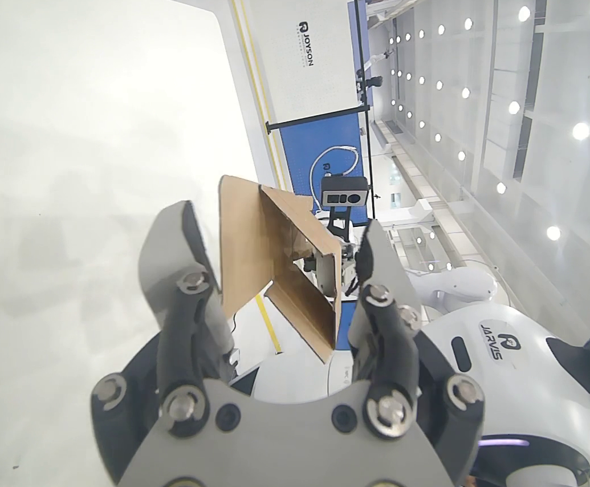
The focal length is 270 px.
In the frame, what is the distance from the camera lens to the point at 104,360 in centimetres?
27.7

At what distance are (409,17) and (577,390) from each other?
838.0cm

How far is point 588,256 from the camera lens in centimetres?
369.2

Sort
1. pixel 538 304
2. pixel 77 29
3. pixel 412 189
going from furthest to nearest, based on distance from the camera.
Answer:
pixel 412 189 > pixel 538 304 > pixel 77 29

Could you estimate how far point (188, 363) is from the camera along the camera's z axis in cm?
6.9

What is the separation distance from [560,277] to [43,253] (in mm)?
5889

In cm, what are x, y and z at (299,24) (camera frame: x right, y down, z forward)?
(4.9, -218.2, 253.3)

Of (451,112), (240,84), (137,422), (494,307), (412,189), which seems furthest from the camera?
(412,189)

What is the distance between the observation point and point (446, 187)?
6577mm

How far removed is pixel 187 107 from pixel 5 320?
1.363 feet

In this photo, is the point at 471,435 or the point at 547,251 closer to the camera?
the point at 471,435

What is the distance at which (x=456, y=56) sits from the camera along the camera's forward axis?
17.737 feet

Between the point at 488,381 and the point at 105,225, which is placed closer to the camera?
the point at 105,225

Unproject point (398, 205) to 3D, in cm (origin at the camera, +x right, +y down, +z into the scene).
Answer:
(261.6, -95.5, 686.4)

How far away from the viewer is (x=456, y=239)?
5925 millimetres

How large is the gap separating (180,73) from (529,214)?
235.72 inches

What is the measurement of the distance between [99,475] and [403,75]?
8556 mm

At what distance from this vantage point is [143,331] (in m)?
0.338

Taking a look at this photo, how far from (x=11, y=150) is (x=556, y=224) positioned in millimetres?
5913

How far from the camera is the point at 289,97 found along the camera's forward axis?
295.4 centimetres

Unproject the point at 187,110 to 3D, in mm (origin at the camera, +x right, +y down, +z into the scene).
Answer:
(-195, -240, 469)

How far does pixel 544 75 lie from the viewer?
393.9cm

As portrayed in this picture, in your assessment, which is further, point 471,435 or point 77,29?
point 77,29
